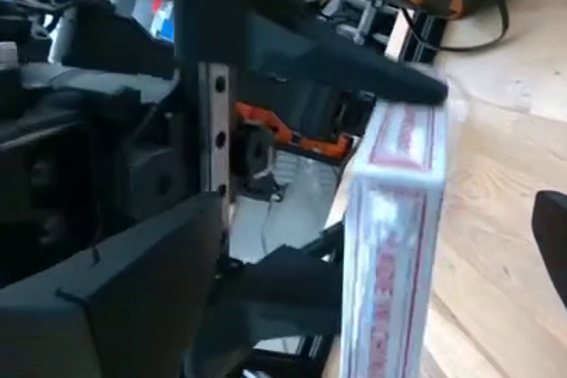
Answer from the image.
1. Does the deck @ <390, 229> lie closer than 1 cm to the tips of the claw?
no
